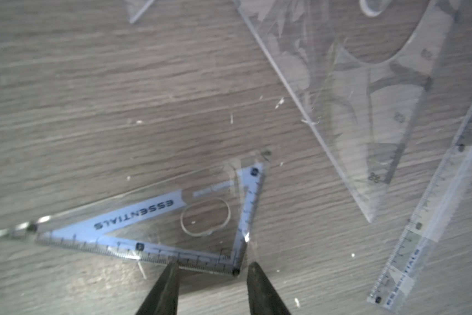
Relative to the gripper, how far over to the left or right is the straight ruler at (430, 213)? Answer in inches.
Right 5.0 in.
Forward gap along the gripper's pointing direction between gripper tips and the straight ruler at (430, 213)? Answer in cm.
2.6 cm.
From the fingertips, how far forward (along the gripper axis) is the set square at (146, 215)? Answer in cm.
0.9 cm.
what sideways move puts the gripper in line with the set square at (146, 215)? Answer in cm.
Left 3.7 cm.
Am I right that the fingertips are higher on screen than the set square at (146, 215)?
No.
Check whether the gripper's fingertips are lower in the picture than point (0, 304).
No.
